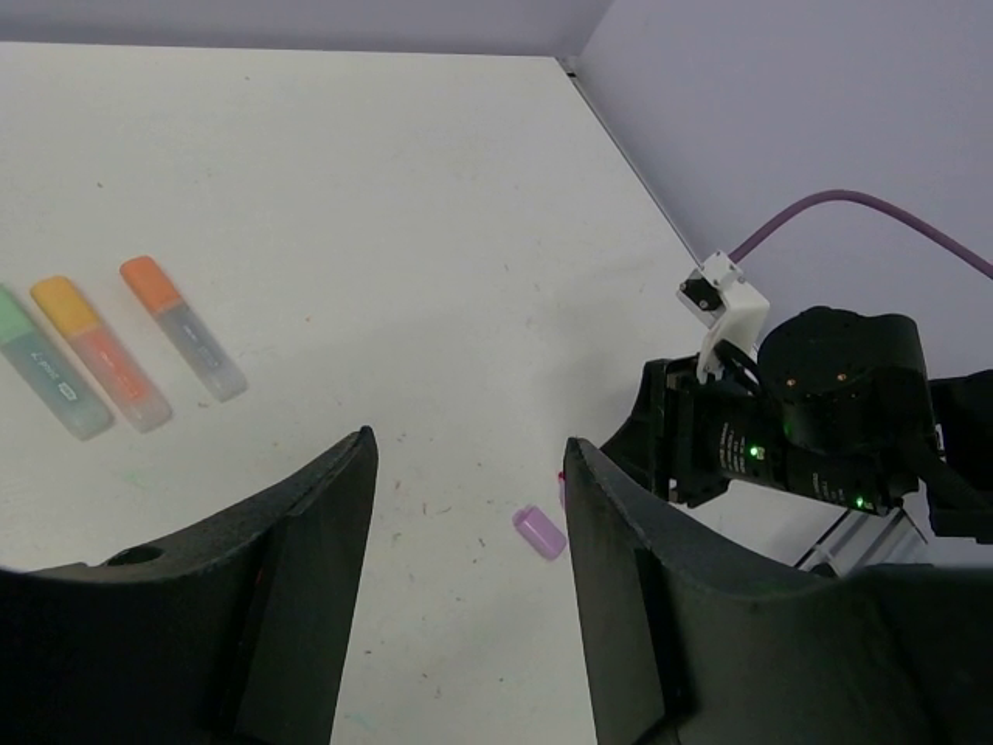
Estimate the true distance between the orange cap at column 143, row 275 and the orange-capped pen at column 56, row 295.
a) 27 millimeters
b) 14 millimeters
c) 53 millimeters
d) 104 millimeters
c) 53 millimeters
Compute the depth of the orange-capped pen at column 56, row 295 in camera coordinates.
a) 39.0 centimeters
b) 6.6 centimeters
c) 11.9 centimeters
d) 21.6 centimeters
a) 39.0 centimeters
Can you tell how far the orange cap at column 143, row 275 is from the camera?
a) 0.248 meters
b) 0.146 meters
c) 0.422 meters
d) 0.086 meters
c) 0.422 meters
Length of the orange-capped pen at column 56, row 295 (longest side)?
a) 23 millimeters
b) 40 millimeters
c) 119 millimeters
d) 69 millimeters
c) 119 millimeters
